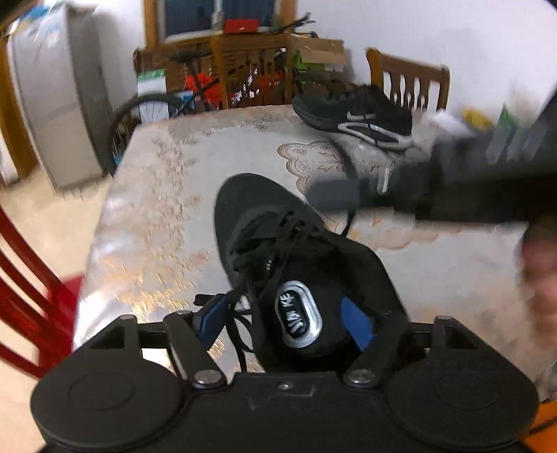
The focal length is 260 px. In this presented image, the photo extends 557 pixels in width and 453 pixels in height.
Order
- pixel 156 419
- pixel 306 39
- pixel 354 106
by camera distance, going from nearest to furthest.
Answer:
1. pixel 156 419
2. pixel 354 106
3. pixel 306 39

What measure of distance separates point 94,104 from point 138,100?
58.6 cm

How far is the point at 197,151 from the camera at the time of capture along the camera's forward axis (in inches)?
18.73

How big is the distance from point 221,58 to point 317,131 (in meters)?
0.74

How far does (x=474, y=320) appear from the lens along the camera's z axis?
251mm

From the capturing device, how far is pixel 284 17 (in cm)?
166.7

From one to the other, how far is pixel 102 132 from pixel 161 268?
1.94 metres

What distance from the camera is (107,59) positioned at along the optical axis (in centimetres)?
138.7

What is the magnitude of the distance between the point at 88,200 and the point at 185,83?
3.786ft

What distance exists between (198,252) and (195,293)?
0.06 metres

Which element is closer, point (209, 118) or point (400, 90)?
point (209, 118)

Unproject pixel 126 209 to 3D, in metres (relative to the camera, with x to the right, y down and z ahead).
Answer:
(-0.252, -0.046, 0.355)

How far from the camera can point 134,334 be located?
7.5cm

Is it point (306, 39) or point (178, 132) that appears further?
point (306, 39)

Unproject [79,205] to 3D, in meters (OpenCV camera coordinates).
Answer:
(-1.497, -0.240, 1.436)

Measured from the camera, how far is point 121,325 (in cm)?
7.9

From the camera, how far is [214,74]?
1.77 m

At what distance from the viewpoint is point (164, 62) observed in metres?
1.60

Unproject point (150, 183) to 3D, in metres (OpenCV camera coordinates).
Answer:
(-0.233, -0.095, 0.401)

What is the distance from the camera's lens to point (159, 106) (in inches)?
54.86

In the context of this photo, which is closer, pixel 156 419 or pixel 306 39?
pixel 156 419

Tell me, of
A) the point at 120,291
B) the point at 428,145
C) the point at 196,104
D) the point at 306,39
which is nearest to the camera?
the point at 120,291

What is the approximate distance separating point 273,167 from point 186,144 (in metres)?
0.21
